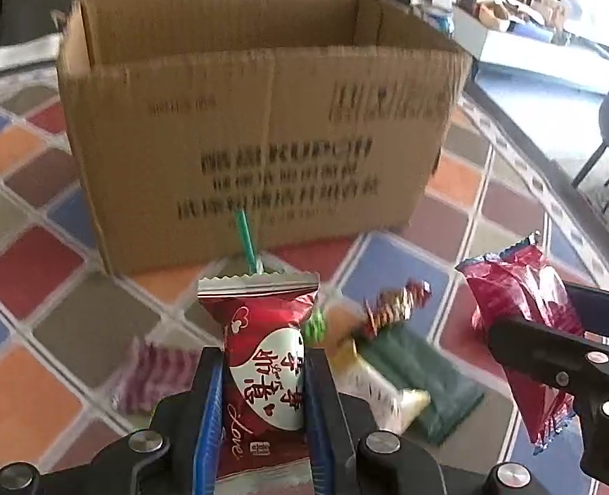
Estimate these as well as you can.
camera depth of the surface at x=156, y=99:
183 millimeters
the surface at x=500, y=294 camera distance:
150 millimeters
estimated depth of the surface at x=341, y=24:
329 millimeters
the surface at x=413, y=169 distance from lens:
284 millimeters
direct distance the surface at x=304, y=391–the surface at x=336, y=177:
177 millimeters
